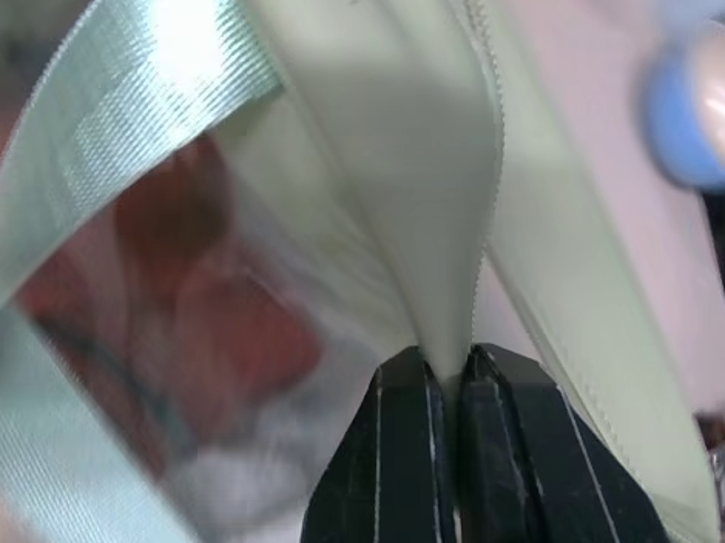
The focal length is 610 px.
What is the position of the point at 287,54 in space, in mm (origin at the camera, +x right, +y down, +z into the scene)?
(-10, -30, 87)

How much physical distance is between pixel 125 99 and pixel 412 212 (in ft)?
0.140

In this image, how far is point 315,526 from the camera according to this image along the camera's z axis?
63mm

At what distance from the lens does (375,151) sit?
0.283 ft

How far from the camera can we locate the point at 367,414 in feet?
0.242

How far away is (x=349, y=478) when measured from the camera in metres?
0.065

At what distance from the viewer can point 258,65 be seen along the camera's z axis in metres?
0.088

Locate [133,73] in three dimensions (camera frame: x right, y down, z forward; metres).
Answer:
(-0.031, -0.027, 0.086)

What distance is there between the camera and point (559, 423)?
0.069m

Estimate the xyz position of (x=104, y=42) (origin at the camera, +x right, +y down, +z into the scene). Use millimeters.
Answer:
(-35, -31, 86)

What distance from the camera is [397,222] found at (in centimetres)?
8.6

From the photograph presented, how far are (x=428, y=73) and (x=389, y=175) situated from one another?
1.5 centimetres

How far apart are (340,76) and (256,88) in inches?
0.48

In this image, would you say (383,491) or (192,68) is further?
(192,68)

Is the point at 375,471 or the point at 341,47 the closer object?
the point at 375,471

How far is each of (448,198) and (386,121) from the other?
1.4 centimetres

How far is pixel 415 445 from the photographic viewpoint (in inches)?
2.65

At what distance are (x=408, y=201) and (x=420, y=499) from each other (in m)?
0.041

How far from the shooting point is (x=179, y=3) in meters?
0.086

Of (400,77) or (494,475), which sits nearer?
(494,475)
